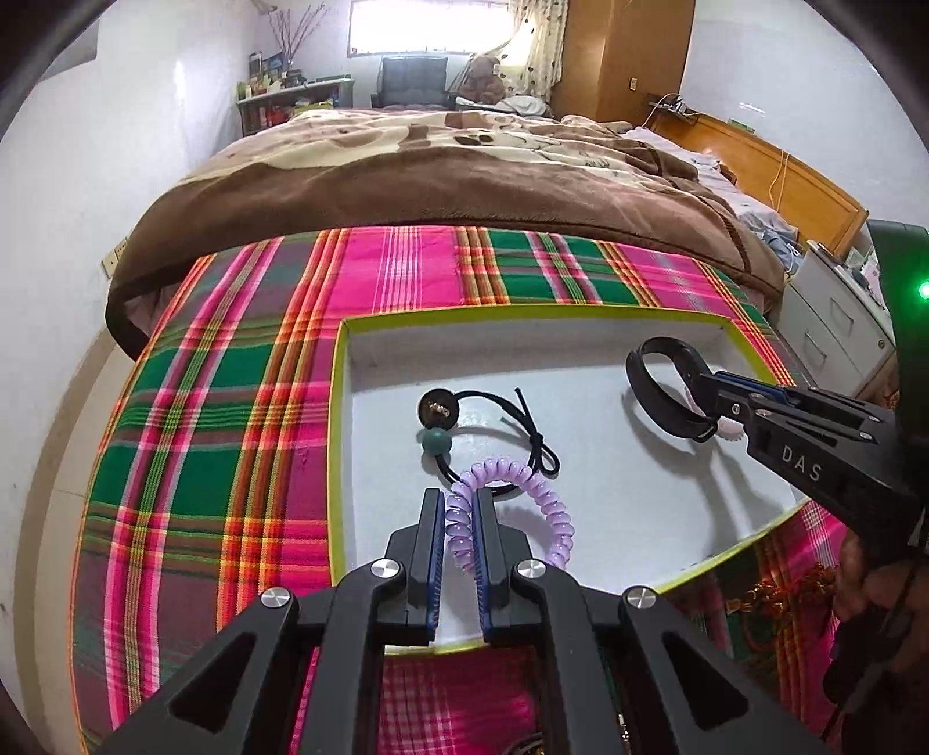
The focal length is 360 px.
Operator: Checking: how far is the brown blanket at (330, 169) from my camera right now? Measure in cm. Use a full sentence.
Robot: The picture puts the brown blanket at (330, 169) at a depth of 52.3 cm.
Operator: Let me know the depth of the dark button at (436, 410). Measure in cm. Use a full sentence.
Robot: The z-distance from the camera to the dark button at (436, 410) is 16.3 cm.
Operator: Could you tell me the width of the dark button at (436, 410)? Measure in cm. Tell me briefly.
Robot: The dark button at (436, 410) measures 1.9 cm across.
Operator: How far does the dark button at (436, 410) sit from the plaid cloth at (204, 512)? Measure in cm. Use a full sentence.
Robot: The vector from the plaid cloth at (204, 512) to the dark button at (436, 410) has a length of 12.5 cm.
Operator: How far away does the tray at (659, 507) sit from the point where this was shot? Measure in cm. Use a full sentence.
Robot: From the viewpoint of this photo, the tray at (659, 507) is 15.3 cm away.
